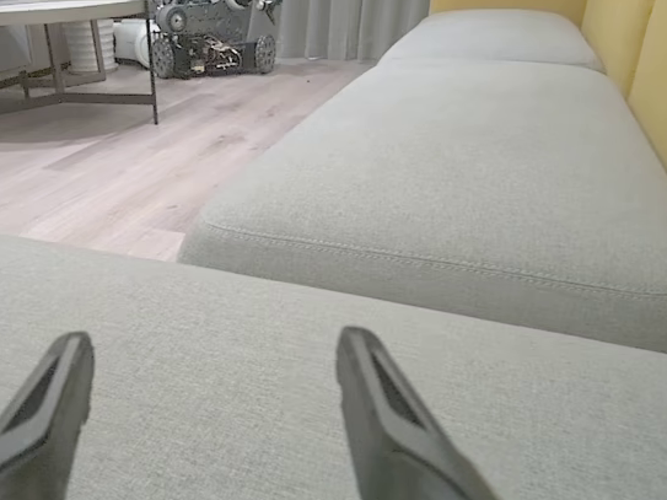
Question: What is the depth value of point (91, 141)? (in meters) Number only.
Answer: 2.189

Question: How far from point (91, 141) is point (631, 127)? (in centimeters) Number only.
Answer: 177.3

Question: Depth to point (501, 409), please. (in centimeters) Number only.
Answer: 35.4

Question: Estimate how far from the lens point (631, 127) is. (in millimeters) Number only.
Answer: 1084

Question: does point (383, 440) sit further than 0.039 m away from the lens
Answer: Yes.

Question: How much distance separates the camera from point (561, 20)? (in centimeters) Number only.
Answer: 246.1

